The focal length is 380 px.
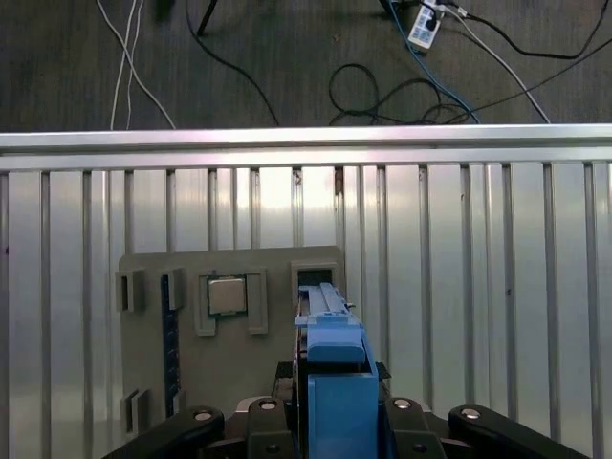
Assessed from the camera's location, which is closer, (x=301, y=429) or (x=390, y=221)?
(x=301, y=429)

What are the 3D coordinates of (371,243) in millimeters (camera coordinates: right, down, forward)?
(64, 9, 358)

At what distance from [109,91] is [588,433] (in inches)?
54.85

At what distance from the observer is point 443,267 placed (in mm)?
359

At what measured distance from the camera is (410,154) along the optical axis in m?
0.360

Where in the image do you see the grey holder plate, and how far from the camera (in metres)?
(152,382), 0.345 metres

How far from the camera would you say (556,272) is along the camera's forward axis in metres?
0.358

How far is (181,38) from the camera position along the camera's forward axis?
1208mm

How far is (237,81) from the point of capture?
120.4 cm

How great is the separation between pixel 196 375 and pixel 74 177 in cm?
22.0

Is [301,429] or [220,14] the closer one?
[301,429]

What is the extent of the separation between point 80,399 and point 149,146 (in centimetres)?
24.7

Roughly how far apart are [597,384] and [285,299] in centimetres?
30.7

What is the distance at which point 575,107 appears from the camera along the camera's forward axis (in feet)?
4.027

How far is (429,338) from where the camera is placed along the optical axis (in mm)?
359

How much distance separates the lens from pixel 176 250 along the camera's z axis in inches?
14.07

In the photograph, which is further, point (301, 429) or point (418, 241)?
point (418, 241)

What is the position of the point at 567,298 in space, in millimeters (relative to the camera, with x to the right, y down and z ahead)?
(252, 62, 358)
